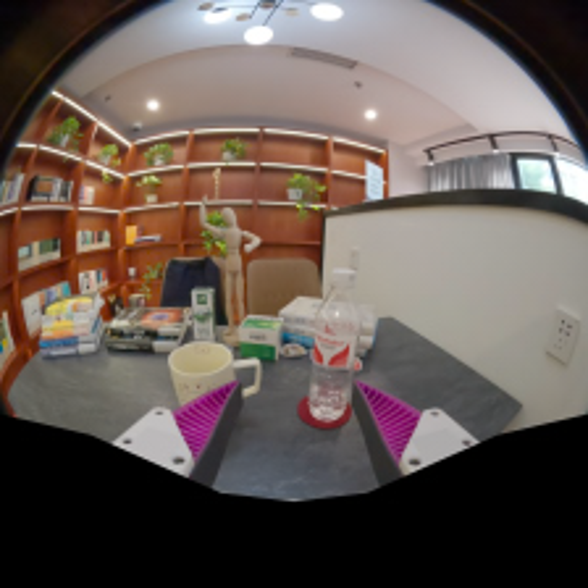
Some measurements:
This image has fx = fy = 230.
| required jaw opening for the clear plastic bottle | 5.3 cm |
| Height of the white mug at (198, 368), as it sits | 11.2 cm |
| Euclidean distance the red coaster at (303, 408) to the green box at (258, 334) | 18.8 cm |
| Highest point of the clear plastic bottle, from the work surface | 21.6 cm |
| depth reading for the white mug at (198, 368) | 30.9 cm |
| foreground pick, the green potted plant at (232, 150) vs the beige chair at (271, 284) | the beige chair |
